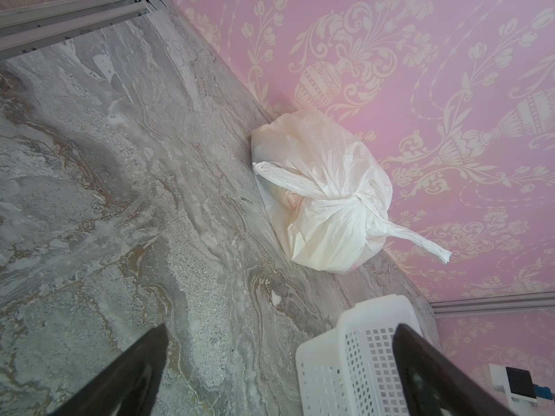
Is the surface at (526, 185) more in the foreground than the surface at (386, 230)? Answer yes or no.
No.
How far off is the plastic bag at (317, 158) from whoever took this picture? A rough figure will do.
34 cm.
please estimate depth for the surface at (53, 392)
A rough figure will do.
17 cm.
What depth does the camera see the surface at (35, 299) at? A rough figure will do.
18 cm.
How far does the surface at (115, 158) lie from the point of view of this shot? A rough figure will do.
25 cm.
